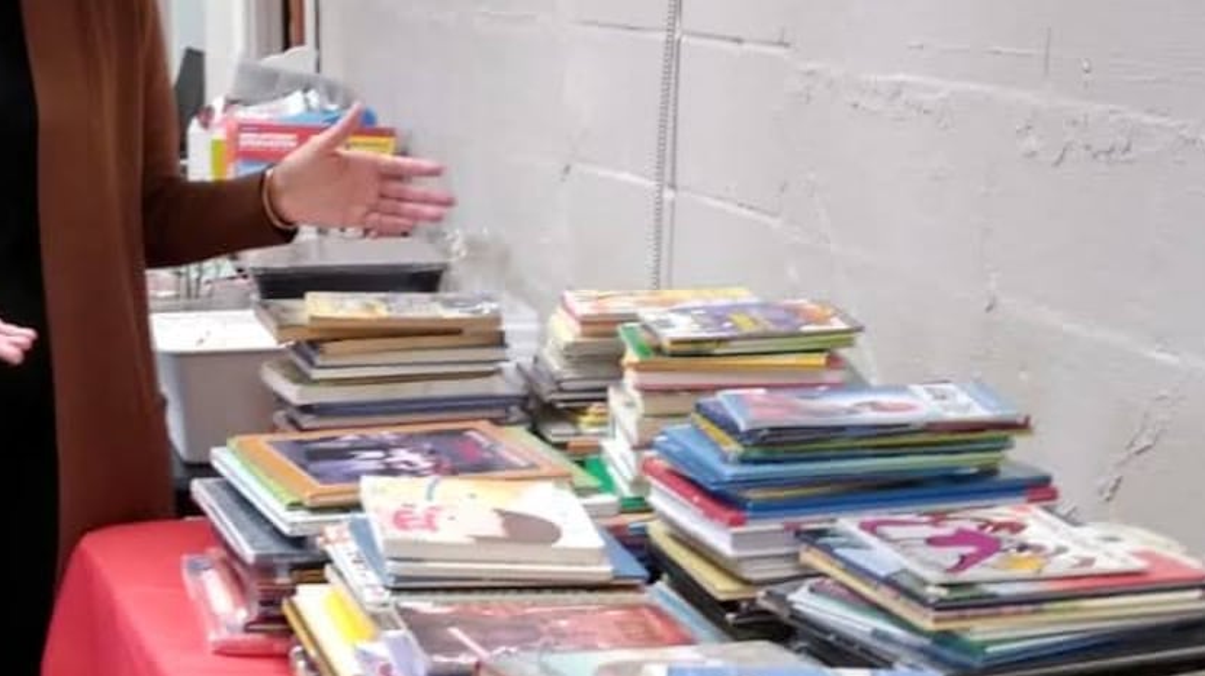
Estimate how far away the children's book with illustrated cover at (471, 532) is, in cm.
172.5
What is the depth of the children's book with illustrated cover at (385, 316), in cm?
225.4
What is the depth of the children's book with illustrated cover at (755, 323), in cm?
200.6
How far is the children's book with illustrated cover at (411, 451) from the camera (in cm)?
203.1
